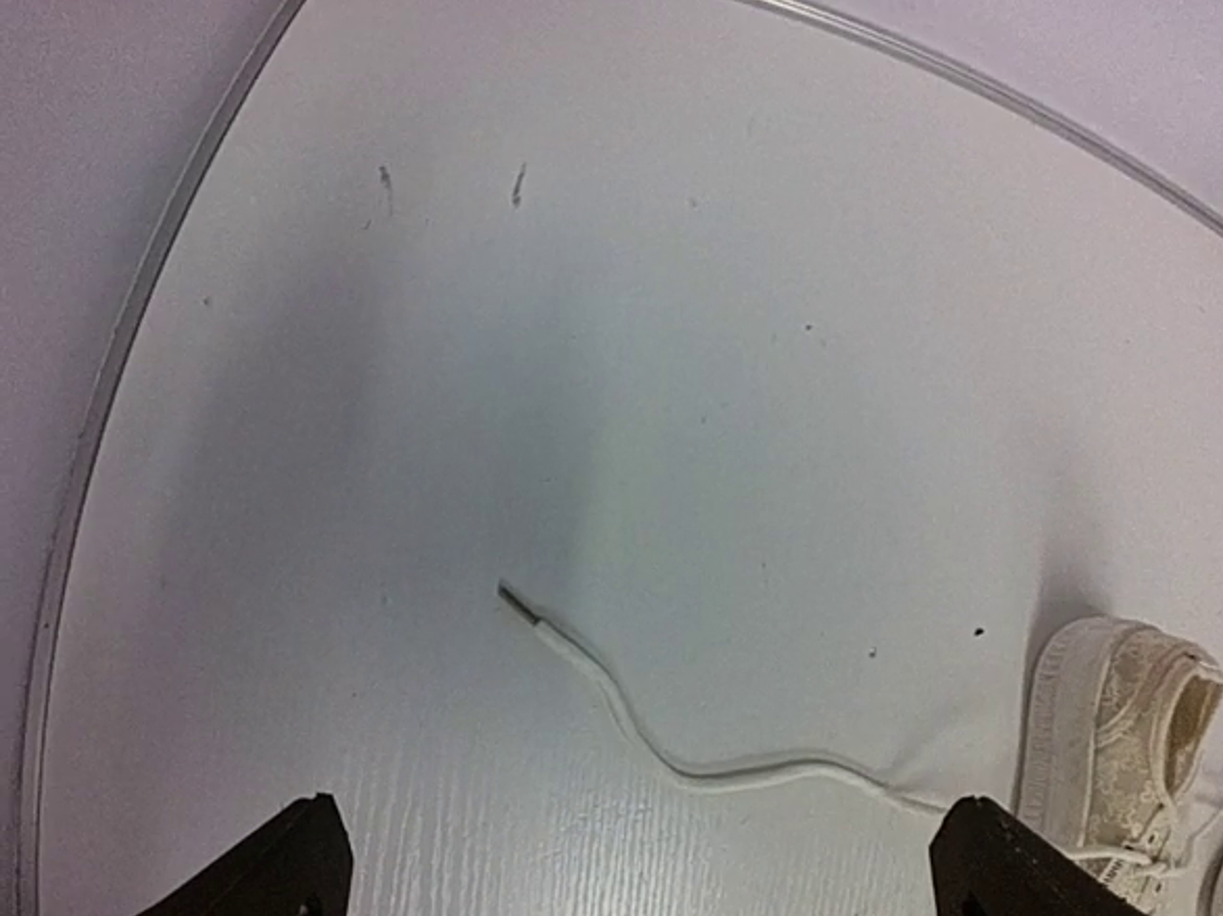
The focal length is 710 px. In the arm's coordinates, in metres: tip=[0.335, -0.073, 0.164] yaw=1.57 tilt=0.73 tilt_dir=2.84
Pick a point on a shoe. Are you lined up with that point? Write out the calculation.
Shoe: pixel (1123, 695)
Where the gripper would land, going straight down: (533, 729)
Gap right in the image ≈ 0.244 m
Gap up in the image ≈ 0.000 m
Image right, in the arm's axes = (cos(yaw), sin(yaw)) = (cos(1.57), sin(1.57)) = (0.001, 1.000)
Image up, in the arm's axes = (-sin(yaw), cos(yaw)) = (-1.000, 0.001)
Move = gap right × image right + gap up × image up = 0.244 × (0.001, 1.000) + 0.000 × (-1.000, 0.001) = (0.000, 0.244) m
Goal = tip + move = (0.335, -0.073) + (0.000, 0.244) = (0.335, 0.171) m
Length of the move = √(0.000² + 0.244²) = 0.244 m
Lined up (within 0.02 m)? 0.244 ≥ 0.02, so no
